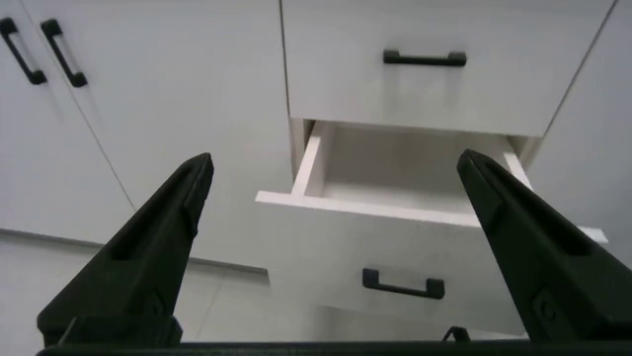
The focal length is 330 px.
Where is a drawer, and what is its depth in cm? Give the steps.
Position in the image: (523, 39)
Edges: (286, 68), (578, 68)
Apparent size = 578 − 286 = 292 px
Actual size ≈ 36.8 cm
Depth = focal length × actual size / apparent size = 330 × 36.8 / 292 = 41.6 cm
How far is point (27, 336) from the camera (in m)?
0.800
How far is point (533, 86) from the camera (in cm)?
41.9
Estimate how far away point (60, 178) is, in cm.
70.4
